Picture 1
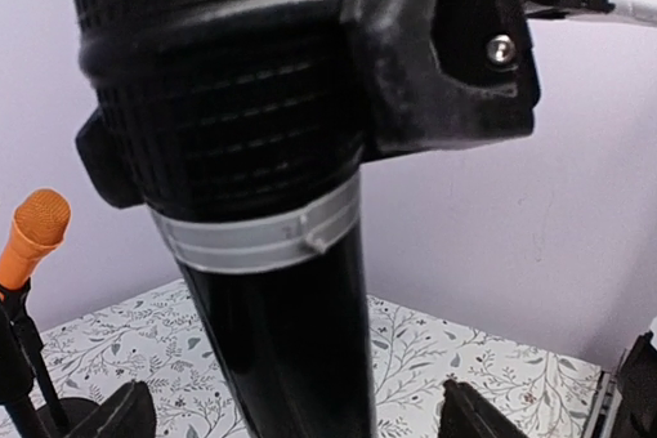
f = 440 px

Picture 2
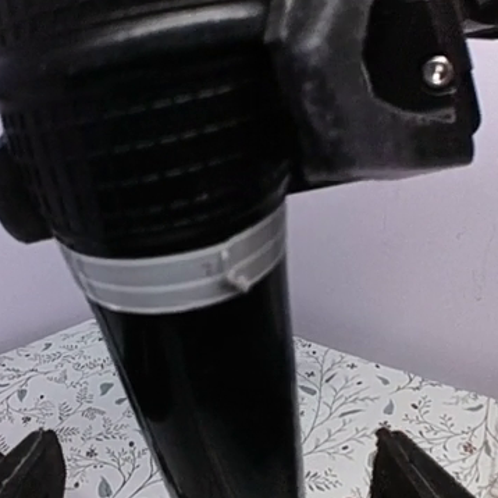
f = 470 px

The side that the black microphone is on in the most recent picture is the left.
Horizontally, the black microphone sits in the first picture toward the left.
